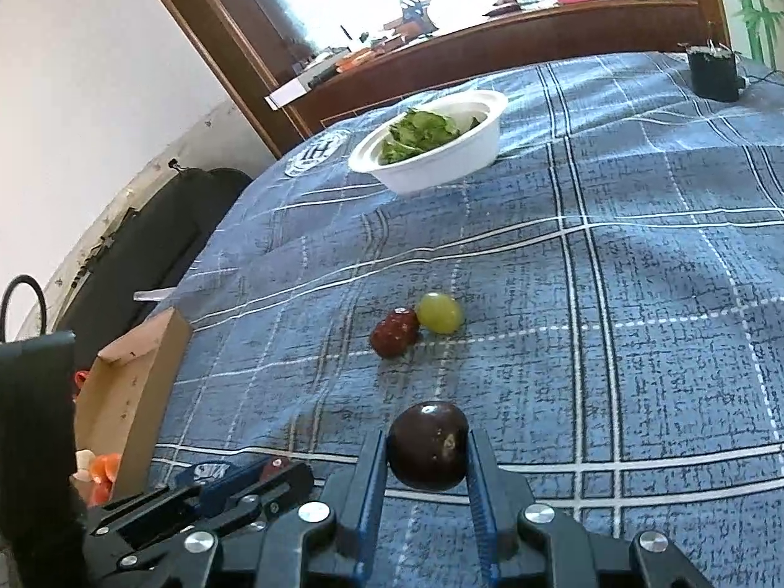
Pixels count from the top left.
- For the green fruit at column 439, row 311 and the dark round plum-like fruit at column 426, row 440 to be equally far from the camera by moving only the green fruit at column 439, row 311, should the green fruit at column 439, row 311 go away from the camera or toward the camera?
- Toward the camera
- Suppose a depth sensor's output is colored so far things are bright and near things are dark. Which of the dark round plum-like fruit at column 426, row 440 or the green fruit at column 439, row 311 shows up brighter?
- The green fruit
